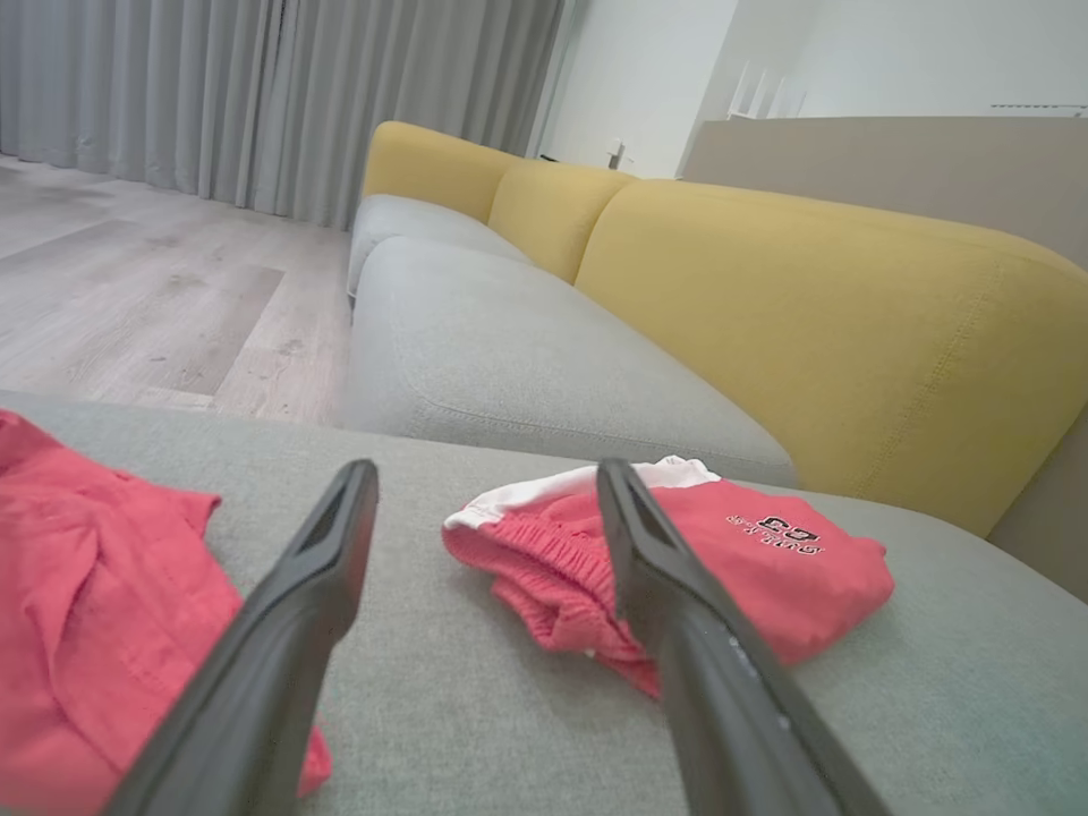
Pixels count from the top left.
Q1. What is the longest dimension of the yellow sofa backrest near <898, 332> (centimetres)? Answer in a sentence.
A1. Tip to tip, the yellow sofa backrest near <898, 332> measures about 110.4 centimeters.

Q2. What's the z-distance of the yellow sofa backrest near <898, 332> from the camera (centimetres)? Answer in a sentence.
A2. Seen from the camera, the yellow sofa backrest near <898, 332> lies at a depth of 68.1 centimeters.

